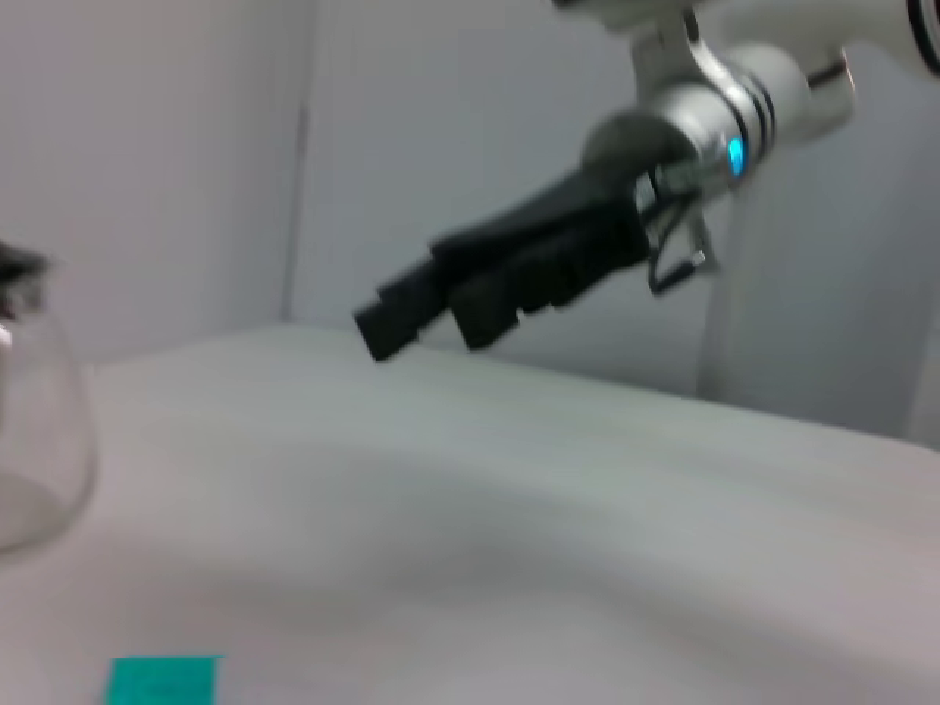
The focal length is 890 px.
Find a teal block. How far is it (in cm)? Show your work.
Position in the image: (162, 682)
Edges: (107, 680), (216, 680)
Size in pixels = 216 - 107 = 109 px
Real size ≈ 3.2 cm
Depth = focal length · real size / size in pixels = 890 · 3.2 / 109 = 26.1 cm
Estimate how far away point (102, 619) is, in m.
0.327
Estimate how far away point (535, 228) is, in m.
0.334
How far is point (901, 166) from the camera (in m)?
0.782
